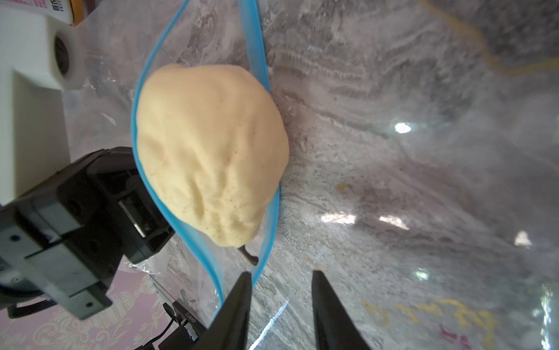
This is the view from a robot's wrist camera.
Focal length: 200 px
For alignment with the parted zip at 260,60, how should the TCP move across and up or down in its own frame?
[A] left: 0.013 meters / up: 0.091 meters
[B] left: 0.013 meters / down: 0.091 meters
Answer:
A
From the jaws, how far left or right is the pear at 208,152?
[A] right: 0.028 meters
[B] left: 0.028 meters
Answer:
B
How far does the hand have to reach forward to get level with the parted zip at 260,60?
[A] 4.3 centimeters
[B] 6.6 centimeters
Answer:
B
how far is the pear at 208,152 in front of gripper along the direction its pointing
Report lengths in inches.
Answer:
0.3 inches.
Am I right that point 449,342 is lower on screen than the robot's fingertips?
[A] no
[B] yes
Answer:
B
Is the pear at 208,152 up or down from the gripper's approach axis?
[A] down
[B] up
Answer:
B
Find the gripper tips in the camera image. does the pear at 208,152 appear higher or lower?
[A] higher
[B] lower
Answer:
A
